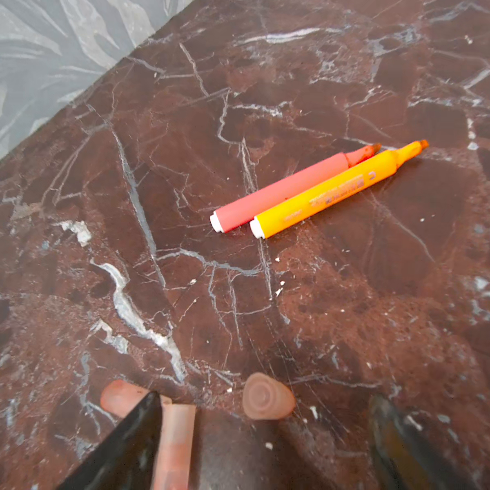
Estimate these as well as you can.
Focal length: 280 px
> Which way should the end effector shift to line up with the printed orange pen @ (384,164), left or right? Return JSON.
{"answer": "right"}
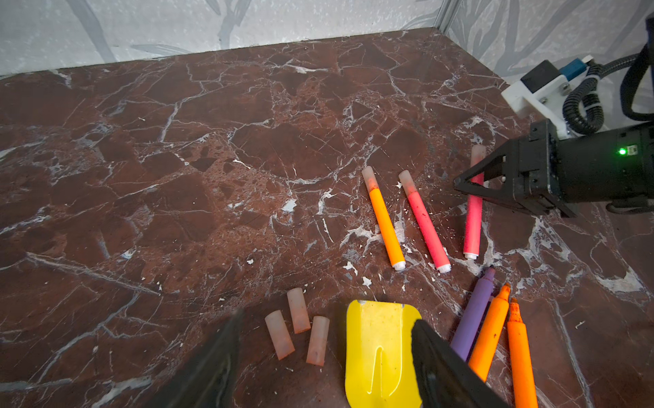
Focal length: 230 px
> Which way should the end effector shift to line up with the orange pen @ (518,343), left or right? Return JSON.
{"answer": "right"}
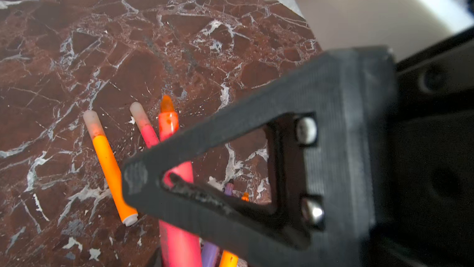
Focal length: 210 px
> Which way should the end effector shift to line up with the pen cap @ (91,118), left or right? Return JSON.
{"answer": "left"}
